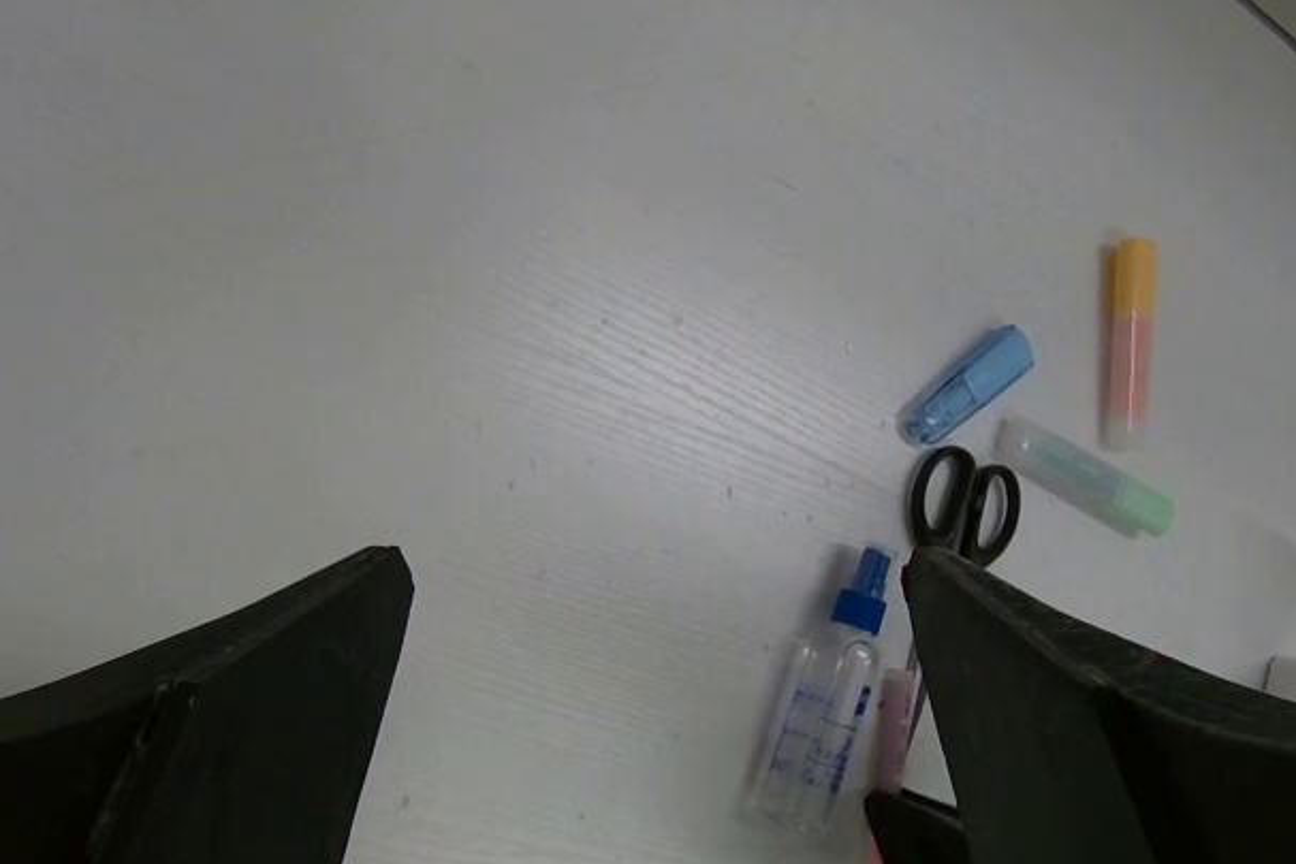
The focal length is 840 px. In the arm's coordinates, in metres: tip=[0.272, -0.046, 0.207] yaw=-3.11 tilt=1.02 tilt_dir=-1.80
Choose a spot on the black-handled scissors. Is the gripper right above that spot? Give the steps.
Black-handled scissors: at (955, 530)
Spot straight below the gripper: (482, 549)
Offset right in the image ≈ 0.230 m
Offset up in the image ≈ 0.007 m
Image right, in the arm's axes = (cos(yaw), sin(yaw)) = (cos(-3.11), sin(-3.11)) = (-1.000, -0.032)
Image up, in the arm's axes = (-sin(yaw), cos(yaw)) = (0.032, -1.000)
Move = offset right · image right + offset up · image up = 0.230 · (-1.000, -0.032) + 0.007 · (0.032, -1.000) = (-0.230, -0.014) m
Target = tip + move = (0.272, -0.046) + (-0.230, -0.014) = (0.042, -0.060) m
Distance to move = √((-0.230)² + (-0.014)²) = 0.230 m
Lined up (within 0.02 m)? 0.230 ≥ 0.02, so no
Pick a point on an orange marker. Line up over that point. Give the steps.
Orange marker: at (1136, 257)
Spot straight below the gripper: (482, 549)
Offset right in the image ≈ 0.348 m
Offset up in the image ≈ 0.155 m
Image right, in the arm's axes = (cos(yaw), sin(yaw)) = (cos(-3.11), sin(-3.11)) = (-1.000, -0.032)
Image up, in the arm's axes = (-sin(yaw), cos(yaw)) = (0.032, -1.000)
Move = offset right · image right + offset up · image up = 0.348 · (-1.000, -0.032) + 0.155 · (0.032, -1.000) = (-0.343, -0.166) m
Target = tip + move = (0.272, -0.046) + (-0.343, -0.166) = (-0.071, -0.212) m
Distance to move = √((-0.343)² + (-0.166)²) = 0.381 m
Lined up before the move (within 0.02 m)? 0.381 ≥ 0.02, so no
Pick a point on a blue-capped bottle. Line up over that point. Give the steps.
Blue-capped bottle: at (833, 673)
Spot straight below the gripper: (482, 549)
Offset right in the image ≈ 0.149 m
Offset up in the image ≈ -0.056 m
Image right, in the arm's axes = (cos(yaw), sin(yaw)) = (cos(-3.11), sin(-3.11)) = (-1.000, -0.032)
Image up, in the arm's axes = (-sin(yaw), cos(yaw)) = (0.032, -1.000)
Move = offset right · image right + offset up · image up = 0.149 · (-1.000, -0.032) + (-0.056) · (0.032, -1.000) = (-0.151, 0.051) m
Target = tip + move = (0.272, -0.046) + (-0.151, 0.051) = (0.121, 0.005) m
Distance to move = √((-0.151)² + 0.051²) = 0.159 m
Lined up before the move (within 0.02 m)? 0.159 ≥ 0.02, so no
